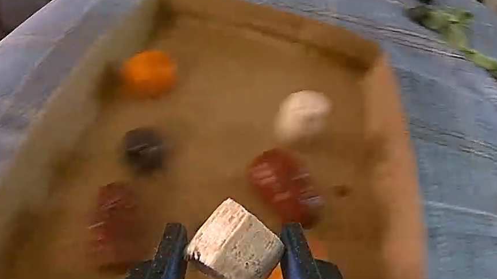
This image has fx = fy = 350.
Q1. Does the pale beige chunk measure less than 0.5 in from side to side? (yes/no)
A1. No.

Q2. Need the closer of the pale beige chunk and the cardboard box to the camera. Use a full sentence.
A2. Depth-wise, of the pale beige chunk and the cardboard box, the nearer is the pale beige chunk.

